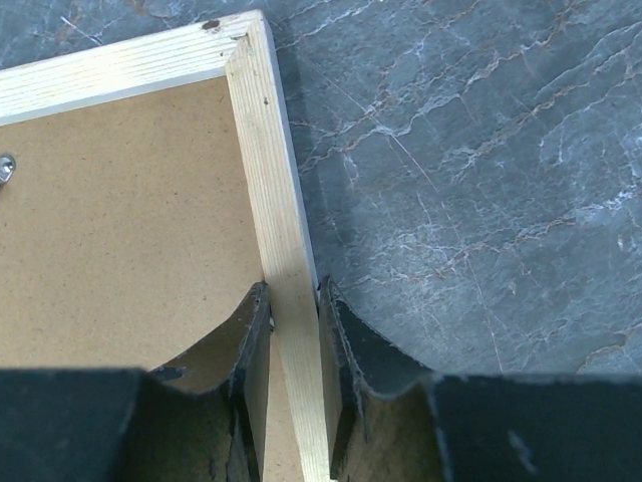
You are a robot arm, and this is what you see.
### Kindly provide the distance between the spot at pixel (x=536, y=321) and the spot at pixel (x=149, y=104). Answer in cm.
approximately 15.8cm

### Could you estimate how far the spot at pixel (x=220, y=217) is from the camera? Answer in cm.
approximately 15.3cm

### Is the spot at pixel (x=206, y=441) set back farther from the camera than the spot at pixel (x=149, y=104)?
no

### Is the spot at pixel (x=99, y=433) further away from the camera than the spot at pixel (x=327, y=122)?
no

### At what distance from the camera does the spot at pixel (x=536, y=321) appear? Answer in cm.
approximately 16.1cm

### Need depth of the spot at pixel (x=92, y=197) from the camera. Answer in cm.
approximately 15.2cm

